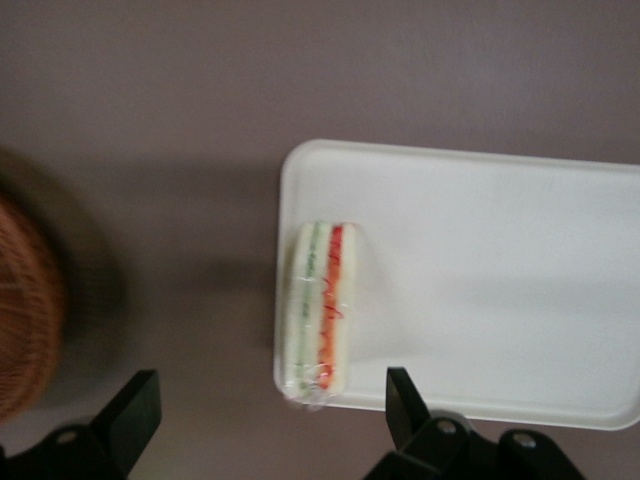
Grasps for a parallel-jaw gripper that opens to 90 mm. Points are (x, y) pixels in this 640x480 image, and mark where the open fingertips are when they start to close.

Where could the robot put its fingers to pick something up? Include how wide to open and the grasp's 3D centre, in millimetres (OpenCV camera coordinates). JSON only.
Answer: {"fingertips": [[275, 314], [360, 321]], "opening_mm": 82, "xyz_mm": [-5, 70, 375]}

